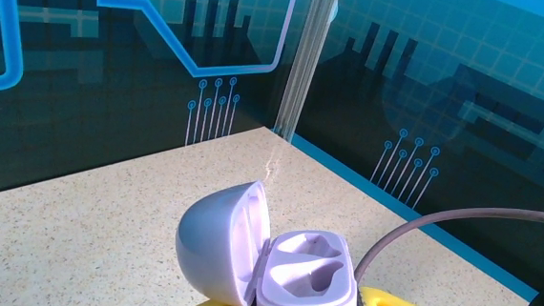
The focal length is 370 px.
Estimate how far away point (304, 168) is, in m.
0.79
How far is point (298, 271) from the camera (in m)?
0.08
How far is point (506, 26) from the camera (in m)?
0.61
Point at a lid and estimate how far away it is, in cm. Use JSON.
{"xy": [223, 231], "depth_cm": 7.4}
